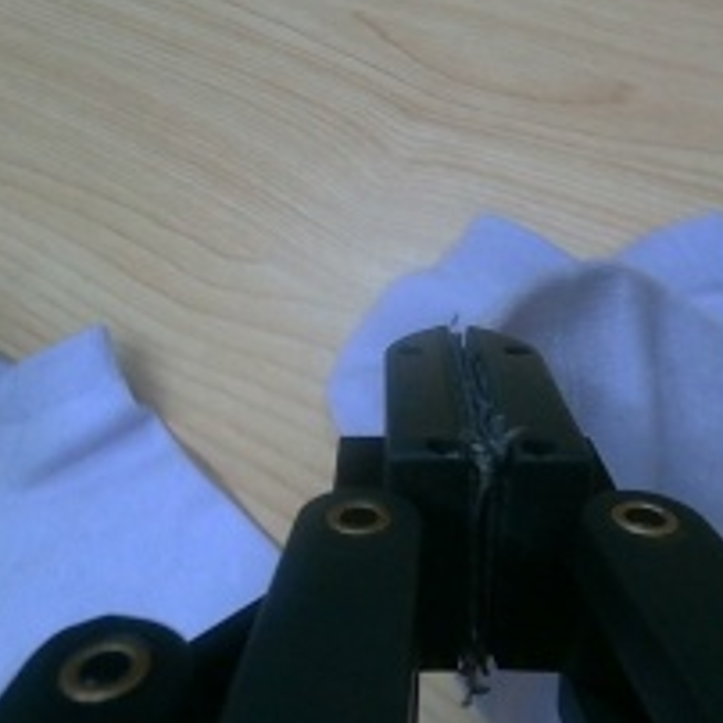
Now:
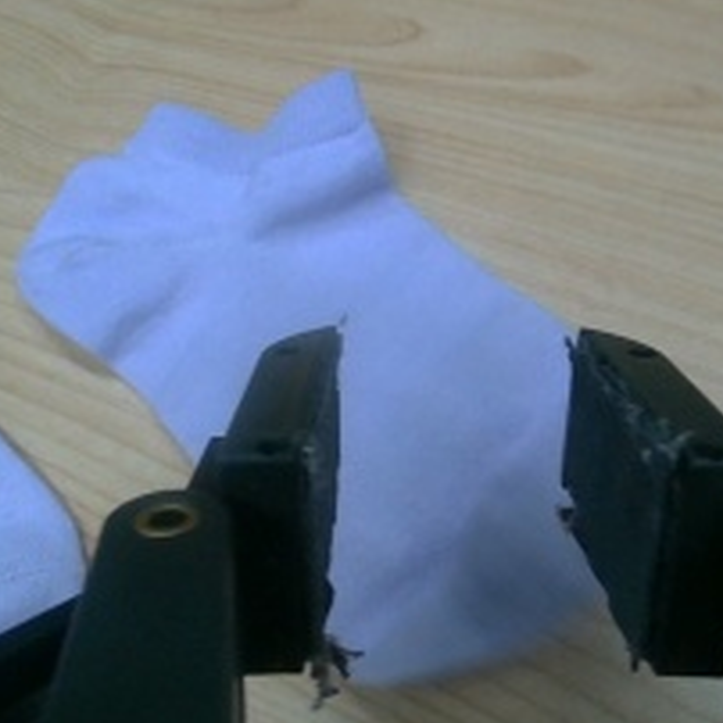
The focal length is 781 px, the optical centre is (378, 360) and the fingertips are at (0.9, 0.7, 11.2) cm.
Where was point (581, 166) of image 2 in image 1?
out of view
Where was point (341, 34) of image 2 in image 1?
[679, 136]
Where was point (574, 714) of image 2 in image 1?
out of view
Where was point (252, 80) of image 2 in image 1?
[577, 188]
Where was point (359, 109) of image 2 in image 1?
out of view
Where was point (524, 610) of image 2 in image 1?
out of view
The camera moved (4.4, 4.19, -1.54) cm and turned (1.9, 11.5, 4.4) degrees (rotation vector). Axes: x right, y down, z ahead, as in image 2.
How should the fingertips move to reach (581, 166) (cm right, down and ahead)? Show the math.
Same point in image 1: out of view, so can't triangulate
Depth by eye ≈ 20.2 cm
Right of the camera = (x - centre x) * depth / focal length = (581 - 378) * 20.2 / 781 = 5.3 cm
Down from the camera = (y - centre y) * depth / focal length = (166 - 360) * 20.2 / 781 = -5.0 cm
Offset = (right, down, depth) - fingertips = (5.3, -5.0, 20.2) - (0.9, 0.7, 11.2) = (4.4, -5.7, 9.0) cm
Would closing now pinch that exact spot? no
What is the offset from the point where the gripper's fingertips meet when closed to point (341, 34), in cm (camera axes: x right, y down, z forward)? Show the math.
Same point in image 1: (679, 136)
Lens distortion: small
With the camera's turn undone = (679, 136) rotated by (-1.9, -11.5, -4.4) degrees = (492, 159)
Shift in x = 492 - 341 = 151 px
Pixels from centre = 492 - 378 = 114 px
Depth = (focal length * move right - pixels from centre * move ahead) / shift = (781 * 4.4 - 114 * (-1.54)) / 151 = (3436.4 - (-175.56)) / 151 = 3611.96 / 151 = 23.9 cm
Right of the camera = (x - centre x) * depth / focal length = (341 - 378) * 23.9 / 781 = -1.1 cm
Down from the camera = (y - centre y) * depth / focal length = (34 - 360) * 23.9 / 781 = -10.0 cm
Offset = (right, down, depth) - fingertips = (-1.1, -10.0, 23.9) - (0.9, 0.7, 11.2) = (-2.0, -10.7, 12.7) cm
Would closing now pinch that exact spot? no
